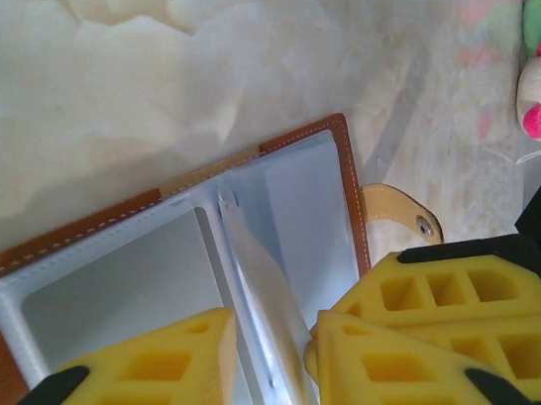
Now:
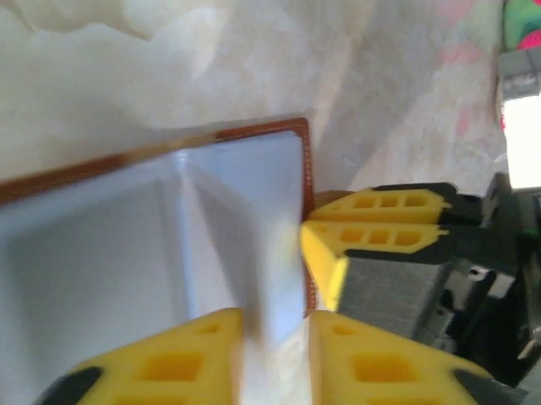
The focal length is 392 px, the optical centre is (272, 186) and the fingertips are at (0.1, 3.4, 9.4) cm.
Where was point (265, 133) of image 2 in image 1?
[304, 136]
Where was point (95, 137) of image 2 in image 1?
[142, 137]
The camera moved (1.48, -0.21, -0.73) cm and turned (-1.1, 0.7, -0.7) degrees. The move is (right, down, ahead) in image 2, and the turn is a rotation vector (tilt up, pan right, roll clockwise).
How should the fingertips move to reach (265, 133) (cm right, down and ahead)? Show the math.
Match in image 1: (304, 136)
Lens distortion: small
Corrected for the turn = (304, 136) rotated by (1.1, -0.7, 0.7) degrees = (300, 129)
Disparity in x = 300 - 265 = 35 px
Pixels from centre = 300 - 272 = 28 px
Depth = (focal length * move right - pixels from centre * move ahead) / disparity = (392 * 1.48 - 28 * (-0.73)) / 35 = (580.16 - (-20.44)) / 35 = 600.6 / 35 = 17.2 cm
Right of the camera = (x - centre x) * depth / focal length = (265 - 272) * 17.2 / 392 = -0.3 cm
Down from the camera = (y - centre y) * depth / focal length = (133 - 186) * 17.2 / 392 = -2.3 cm
From the fingertips = (right, down, depth) - fingertips = (-0.3, -2.3, 17.2) - (0.1, 3.4, 9.4) = (-0.4, -5.7, 7.8) cm
Between the fingers? no
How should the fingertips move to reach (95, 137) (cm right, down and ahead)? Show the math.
Match in image 1: (142, 137)
Lens distortion: small
Corrected for the turn = (142, 137) rotated by (1.1, -0.7, 0.7) degrees = (137, 127)
Disparity in x = 137 - 95 = 42 px
Pixels from centre = 137 - 272 = -135 px
Depth = (focal length * move right - pixels from centre * move ahead) / disparity = (392 * 1.48 - (-135) * (-0.73)) / 42 = (580.16 - 98.55) / 42 = 481.61 / 42 = 11.5 cm
Right of the camera = (x - centre x) * depth / focal length = (95 - 272) * 11.5 / 392 = -5.2 cm
Down from the camera = (y - centre y) * depth / focal length = (137 - 186) * 11.5 / 392 = -1.4 cm
From the fingertips = (right, down, depth) - fingertips = (-5.2, -1.4, 11.5) - (0.1, 3.4, 9.4) = (-5.3, -4.8, 2.1) cm
Between the fingers? no
